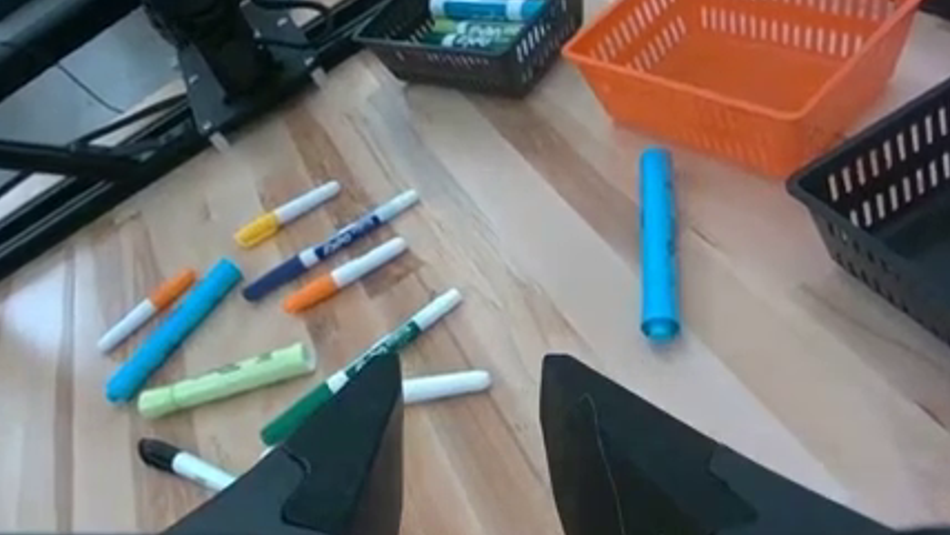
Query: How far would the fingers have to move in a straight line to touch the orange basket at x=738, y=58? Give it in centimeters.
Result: Roughly 40.8 cm.
